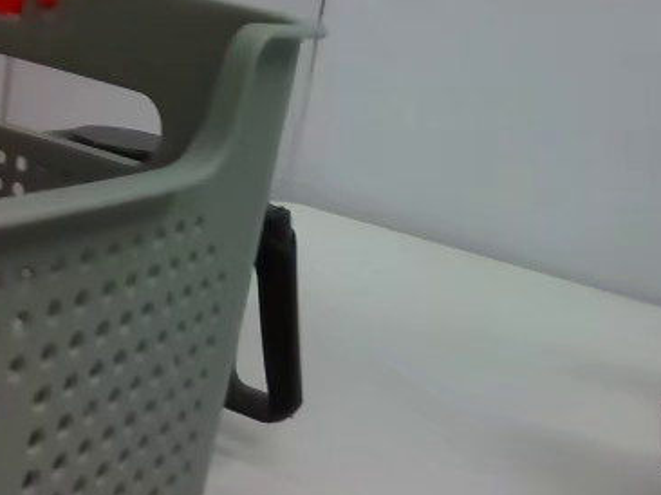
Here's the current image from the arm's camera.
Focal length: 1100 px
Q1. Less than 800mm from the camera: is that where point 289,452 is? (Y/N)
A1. Y.

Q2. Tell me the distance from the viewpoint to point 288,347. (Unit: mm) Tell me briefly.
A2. Depth: 460mm.

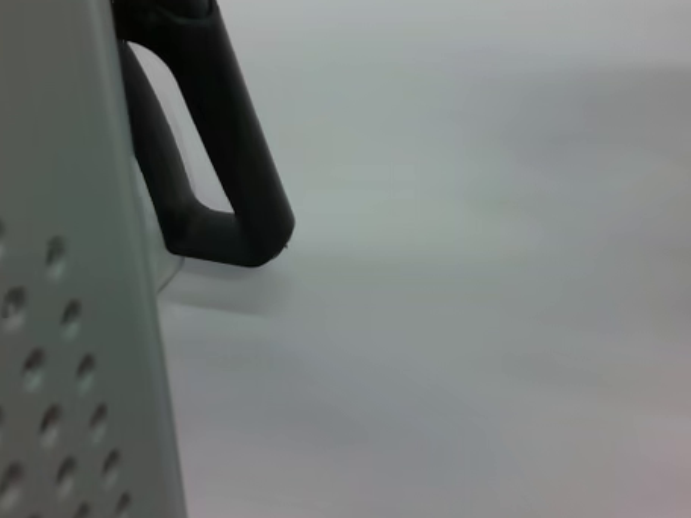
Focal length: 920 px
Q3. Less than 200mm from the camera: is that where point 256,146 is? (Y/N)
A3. N.

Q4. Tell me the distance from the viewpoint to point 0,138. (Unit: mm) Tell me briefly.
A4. Depth: 103mm.

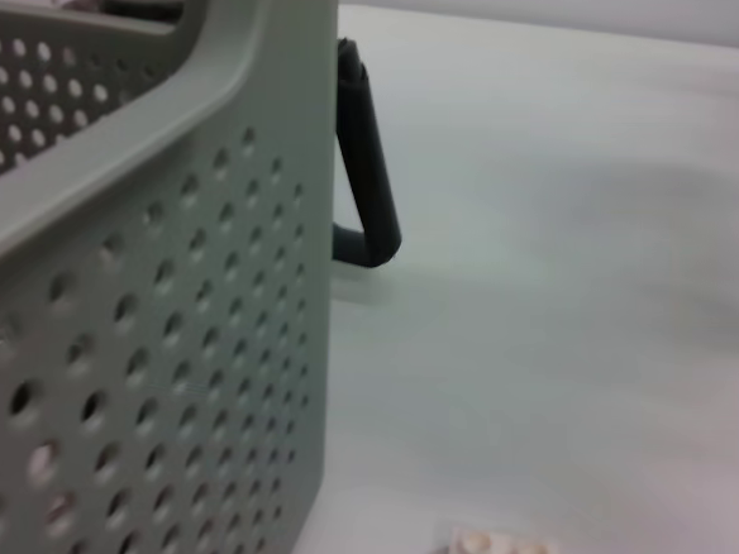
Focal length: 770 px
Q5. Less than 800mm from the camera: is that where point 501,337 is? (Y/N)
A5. Y.

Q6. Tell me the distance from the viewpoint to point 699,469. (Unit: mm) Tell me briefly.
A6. Depth: 259mm.

